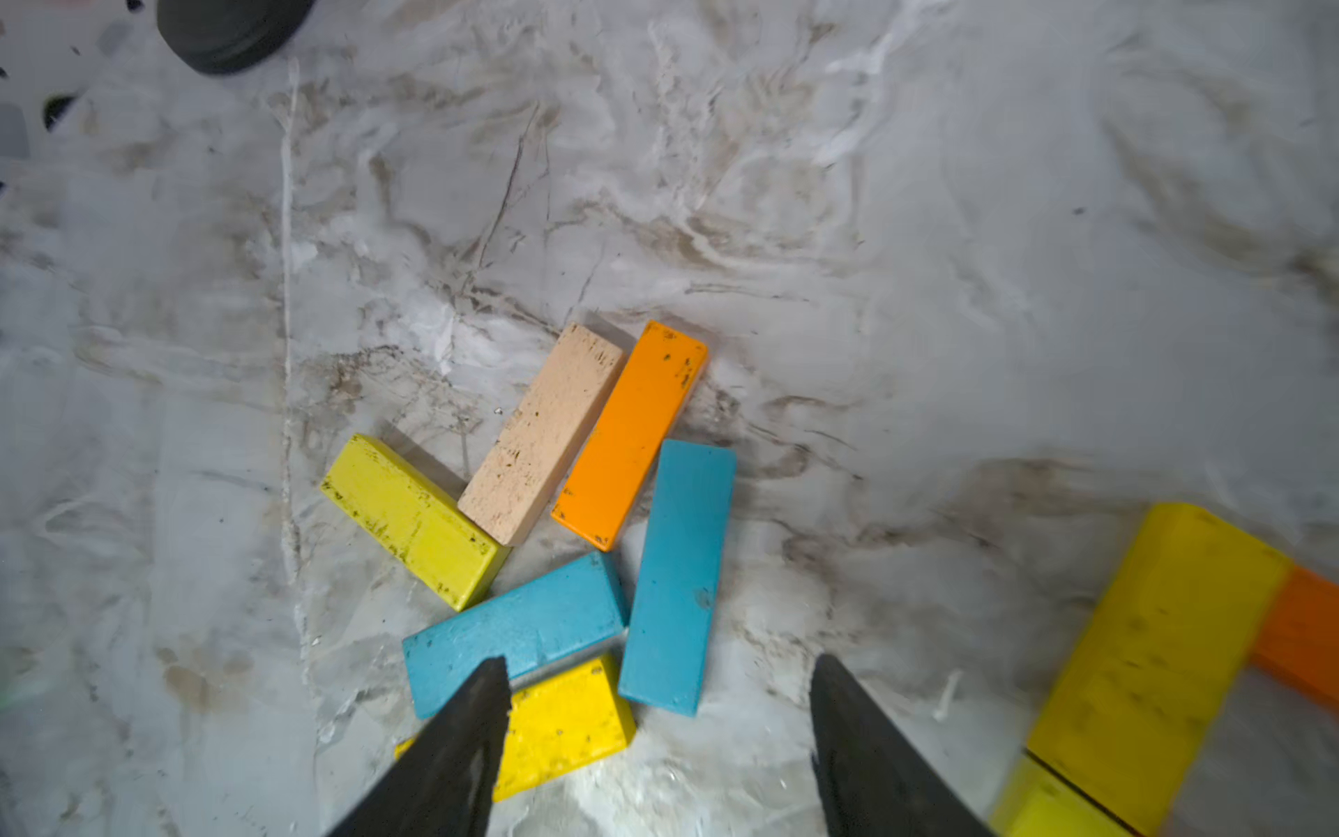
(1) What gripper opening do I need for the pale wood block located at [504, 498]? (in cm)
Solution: I'd estimate 3.1 cm.
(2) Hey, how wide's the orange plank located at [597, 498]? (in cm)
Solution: It's about 2.7 cm across.
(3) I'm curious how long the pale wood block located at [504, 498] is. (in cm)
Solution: That's around 8.9 cm.
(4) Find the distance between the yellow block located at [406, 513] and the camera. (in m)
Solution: 0.201 m.
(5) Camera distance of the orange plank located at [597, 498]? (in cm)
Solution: The depth is 18.8 cm.
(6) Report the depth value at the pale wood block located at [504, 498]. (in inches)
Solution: Looks like 7.7 in.
